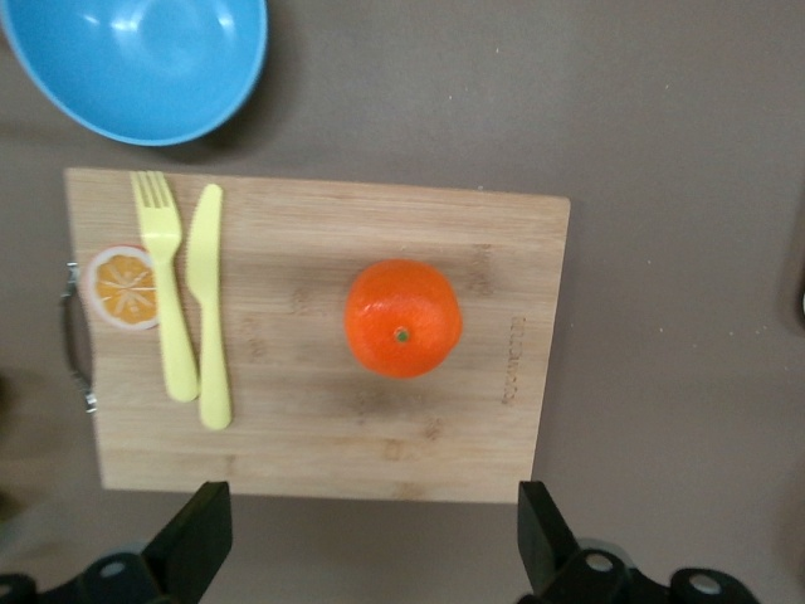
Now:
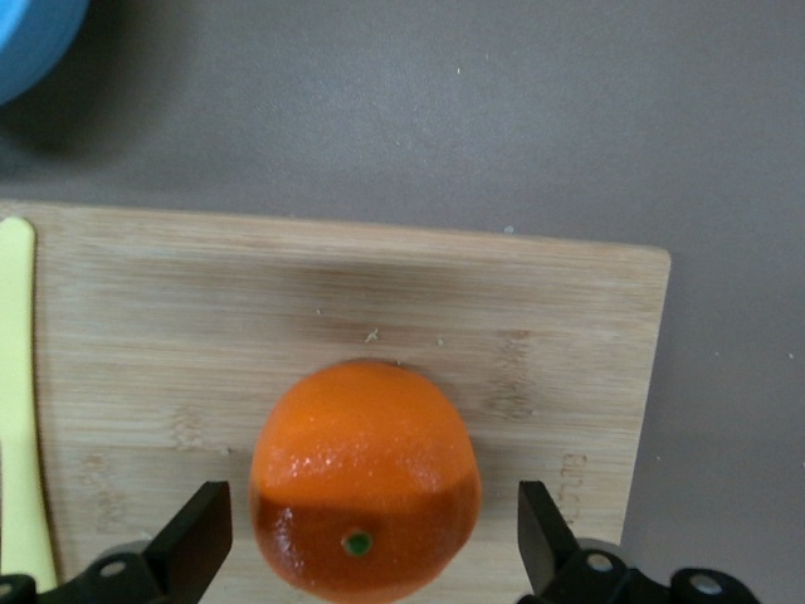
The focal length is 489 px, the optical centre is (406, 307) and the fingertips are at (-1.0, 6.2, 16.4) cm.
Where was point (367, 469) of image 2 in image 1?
[405, 303]
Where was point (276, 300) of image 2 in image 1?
[350, 228]
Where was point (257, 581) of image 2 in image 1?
[337, 393]
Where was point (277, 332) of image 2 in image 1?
[351, 246]
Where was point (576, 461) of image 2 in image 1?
[519, 321]
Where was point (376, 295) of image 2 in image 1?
[406, 224]
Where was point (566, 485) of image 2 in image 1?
[514, 335]
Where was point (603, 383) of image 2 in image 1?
[533, 275]
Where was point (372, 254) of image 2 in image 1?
[403, 202]
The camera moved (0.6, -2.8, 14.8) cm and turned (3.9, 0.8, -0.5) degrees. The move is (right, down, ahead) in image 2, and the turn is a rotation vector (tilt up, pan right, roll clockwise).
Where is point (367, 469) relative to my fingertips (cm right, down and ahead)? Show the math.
Same point in image 1: (405, 303)
Lens distortion: small
Corrected for the turn = (405, 303) rotated by (-3.9, -0.8, 0.5) degrees = (398, 336)
Shift in y = 336 − 469 = -133 px
Pixels from centre = 336 − 307 = 29 px
Depth = (focal length × move down − pixels from centre × move ahead) / shift = (489 × (-2.8) − 29 × 14.8) / (-133) = (-1369.2 − 429.2) / (-133) = -1798.4 / (-133) = 13.5 cm
Right of the camera = (x − centre x) × depth / focal length = (367 − 406) × 13.5 / 489 = -1.1 cm
Down from the camera = (y − centre y) × depth / focal length = (469 − 307) × 13.5 / 489 = 4.5 cm
Offset = (right, down, depth) − fingertips = (-1.1, 4.5, 13.5) − (-1.0, 6.2, 16.4) = (-0.1, -1.7, -2.9) cm
Between the fingers? no
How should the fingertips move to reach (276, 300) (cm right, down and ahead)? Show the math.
Same point in image 1: (350, 228)
Lens distortion: small
Corrected for the turn = (350, 228) rotated by (-3.9, -0.8, 0.5) degrees = (344, 261)
Shift in x = 344 − 276 = 68 px
Pixels from centre = 344 − 406 = -62 px
Depth = (focal length × move right − pixels from centre × move ahead) / shift = (489 × 0.6 − (-62) × 14.8) / 68 = (293.4 − (-917.6)) / 68 = 1211 / 68 = 17.8 cm
Right of the camera = (x − centre x) × depth / focal length = (276 − 406) × 17.8 / 489 = -4.7 cm
Down from the camera = (y − centre y) × depth / focal length = (300 − 307) × 17.8 / 489 = -0.3 cm
Offset = (right, down, depth) − fingertips = (-4.7, -0.3, 17.8) − (-1.0, 6.2, 16.4) = (-3.7, -6.5, 1.4) cm
Between the fingers? no
